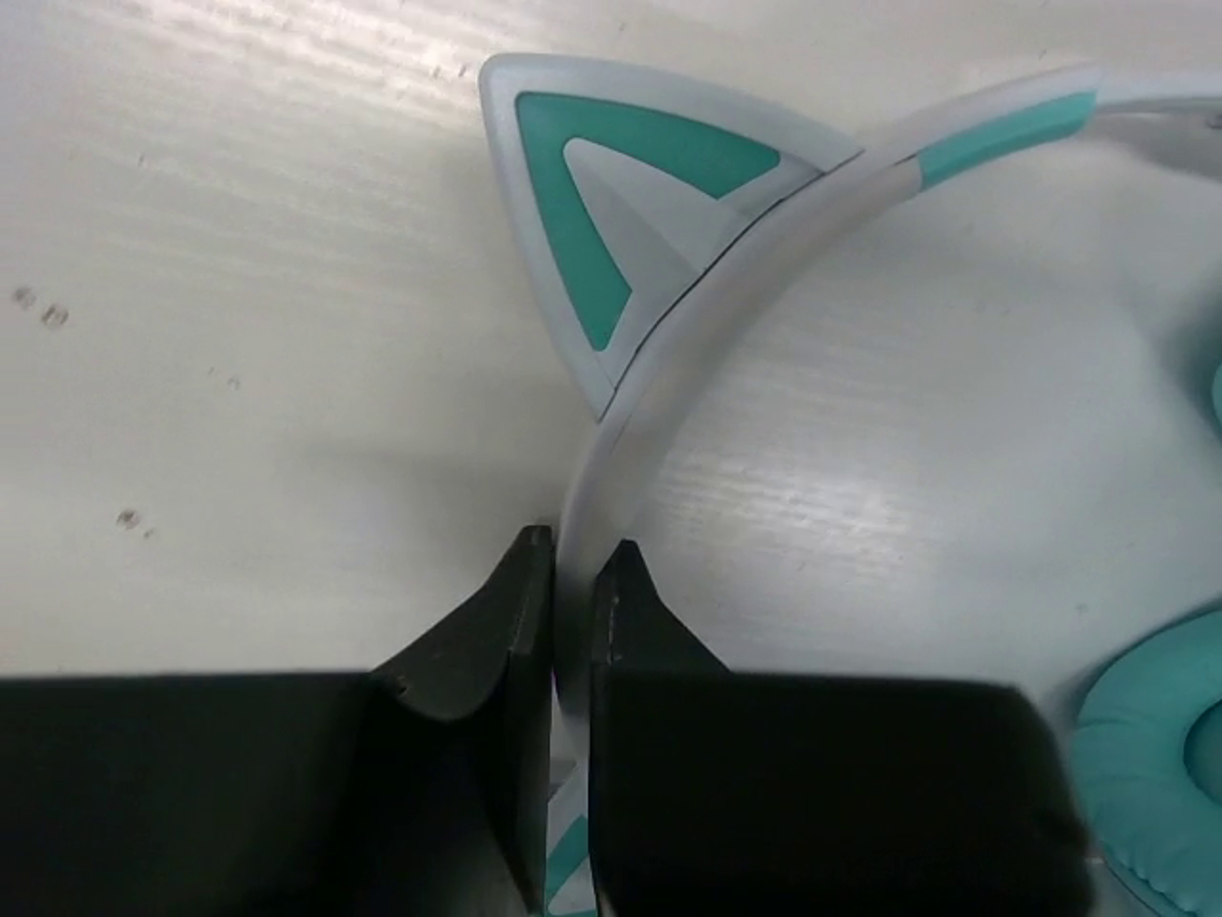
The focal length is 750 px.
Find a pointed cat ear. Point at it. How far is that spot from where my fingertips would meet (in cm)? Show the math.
Where the fingertips would meet: pixel (580, 549), depth ≈ 14.9 cm
Pointed cat ear: pixel (634, 170), depth ≈ 10.4 cm
Forward = object depth − fingertip depth = 10.4 − 14.9 = -4.5 cm
Right of the fingertips ≈ 0.9 cm
Down from the fingertips ≈ -5.8 cm
Distance = √(forward² + right² + down²) = √((-4.5)² + 0.9² + (-5.8)²) = 7.4 cm
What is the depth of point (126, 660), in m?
0.153
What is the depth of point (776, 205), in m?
0.107
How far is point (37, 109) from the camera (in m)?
0.115
